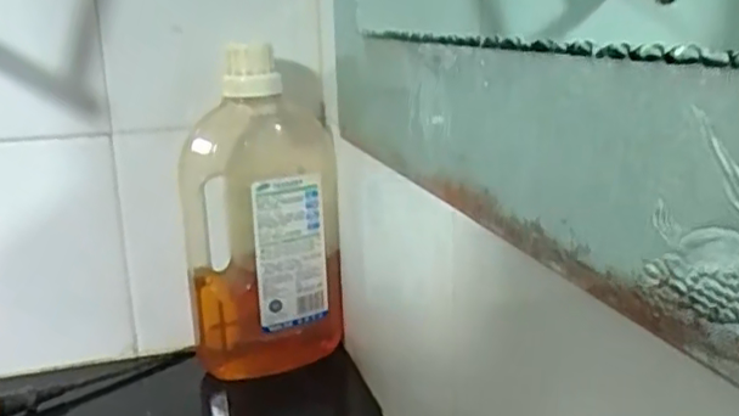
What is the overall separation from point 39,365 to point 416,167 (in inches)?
15.89

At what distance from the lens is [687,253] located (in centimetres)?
18.6

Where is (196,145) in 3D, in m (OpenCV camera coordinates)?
(-0.133, -0.048, 0.559)

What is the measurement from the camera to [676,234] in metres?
0.187

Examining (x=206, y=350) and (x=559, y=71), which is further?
(x=206, y=350)

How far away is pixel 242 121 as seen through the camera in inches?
20.93

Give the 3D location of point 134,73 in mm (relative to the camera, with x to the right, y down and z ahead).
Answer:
(-402, -230, 1245)

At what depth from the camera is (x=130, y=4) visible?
3.885 feet

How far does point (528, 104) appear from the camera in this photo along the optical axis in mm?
258

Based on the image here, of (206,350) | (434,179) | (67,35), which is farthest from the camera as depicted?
(206,350)

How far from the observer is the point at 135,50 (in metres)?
1.198

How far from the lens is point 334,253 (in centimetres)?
58.4

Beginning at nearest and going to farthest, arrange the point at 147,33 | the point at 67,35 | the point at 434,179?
the point at 434,179 → the point at 67,35 → the point at 147,33

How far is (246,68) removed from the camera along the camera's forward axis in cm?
52.0

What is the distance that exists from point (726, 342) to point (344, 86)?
1.509 feet

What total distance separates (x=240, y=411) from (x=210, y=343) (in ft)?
0.196

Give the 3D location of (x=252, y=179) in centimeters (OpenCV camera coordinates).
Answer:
(-8.5, -2.1, 53.0)

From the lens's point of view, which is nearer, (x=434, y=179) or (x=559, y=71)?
(x=559, y=71)

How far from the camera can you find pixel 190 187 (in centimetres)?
55.6

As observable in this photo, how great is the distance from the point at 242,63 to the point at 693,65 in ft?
1.276

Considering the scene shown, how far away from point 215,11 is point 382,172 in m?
0.542

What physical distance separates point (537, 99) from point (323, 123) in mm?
341

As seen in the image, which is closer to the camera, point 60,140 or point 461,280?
point 461,280
